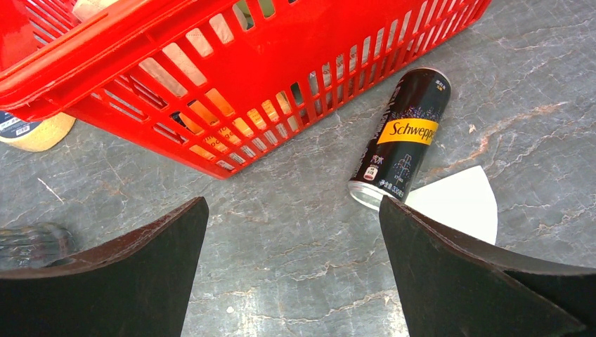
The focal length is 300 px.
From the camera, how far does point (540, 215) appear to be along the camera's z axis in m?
0.289

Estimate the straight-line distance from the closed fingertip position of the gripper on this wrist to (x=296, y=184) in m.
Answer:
0.198

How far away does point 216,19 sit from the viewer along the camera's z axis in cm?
17.6

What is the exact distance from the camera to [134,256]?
8.3 centimetres

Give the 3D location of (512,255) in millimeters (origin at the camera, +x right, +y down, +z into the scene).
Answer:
(56, 23, 78)

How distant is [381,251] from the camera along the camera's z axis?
1.001 ft

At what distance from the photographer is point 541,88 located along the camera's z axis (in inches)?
13.15

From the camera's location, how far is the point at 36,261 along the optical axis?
1.054 ft

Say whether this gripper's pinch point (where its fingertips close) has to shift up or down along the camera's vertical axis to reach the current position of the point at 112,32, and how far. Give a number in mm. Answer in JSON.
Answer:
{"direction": "up", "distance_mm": 79}

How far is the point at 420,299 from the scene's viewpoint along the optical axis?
0.335 ft

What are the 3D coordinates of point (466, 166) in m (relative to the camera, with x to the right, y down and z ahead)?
(0.180, -0.003, 0.319)

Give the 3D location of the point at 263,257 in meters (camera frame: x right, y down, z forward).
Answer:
(-0.036, 0.095, 0.325)

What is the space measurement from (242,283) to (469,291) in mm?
281

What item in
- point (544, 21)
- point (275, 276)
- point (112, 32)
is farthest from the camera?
point (544, 21)

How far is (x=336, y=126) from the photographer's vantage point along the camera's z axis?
0.365m

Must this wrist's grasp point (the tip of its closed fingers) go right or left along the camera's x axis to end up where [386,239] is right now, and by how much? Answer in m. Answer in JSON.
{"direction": "right", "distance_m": 0.044}

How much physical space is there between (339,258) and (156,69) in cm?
23.7

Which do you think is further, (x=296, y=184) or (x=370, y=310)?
(x=296, y=184)

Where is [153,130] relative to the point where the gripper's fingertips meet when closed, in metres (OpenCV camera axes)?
(-0.100, -0.045, 0.066)

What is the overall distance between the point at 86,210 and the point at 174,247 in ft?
1.187

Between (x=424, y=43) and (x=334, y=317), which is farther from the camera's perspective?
(x=424, y=43)

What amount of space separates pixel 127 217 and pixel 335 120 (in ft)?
0.930

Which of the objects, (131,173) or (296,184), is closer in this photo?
(296,184)

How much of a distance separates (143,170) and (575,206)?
0.481 metres

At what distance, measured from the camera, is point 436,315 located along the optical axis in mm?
90

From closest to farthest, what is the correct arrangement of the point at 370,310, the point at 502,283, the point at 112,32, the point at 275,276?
the point at 502,283, the point at 112,32, the point at 370,310, the point at 275,276

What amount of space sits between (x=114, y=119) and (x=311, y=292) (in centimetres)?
23.2
